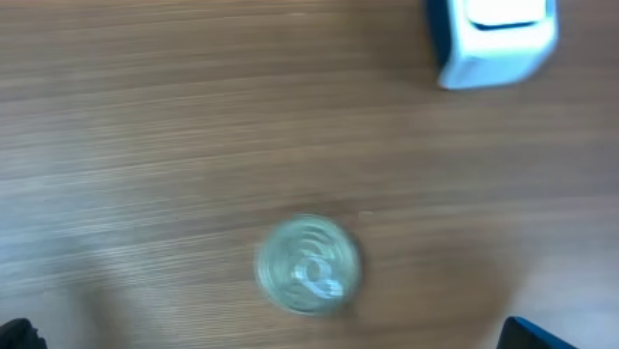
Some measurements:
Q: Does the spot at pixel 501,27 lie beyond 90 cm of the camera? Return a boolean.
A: false
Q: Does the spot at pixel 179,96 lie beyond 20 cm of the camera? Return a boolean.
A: true
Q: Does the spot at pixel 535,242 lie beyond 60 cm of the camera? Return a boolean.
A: false
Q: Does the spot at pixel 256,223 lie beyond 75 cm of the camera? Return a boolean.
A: false
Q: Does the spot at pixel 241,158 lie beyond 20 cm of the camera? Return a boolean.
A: true
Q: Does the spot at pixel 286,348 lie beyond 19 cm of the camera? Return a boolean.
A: true
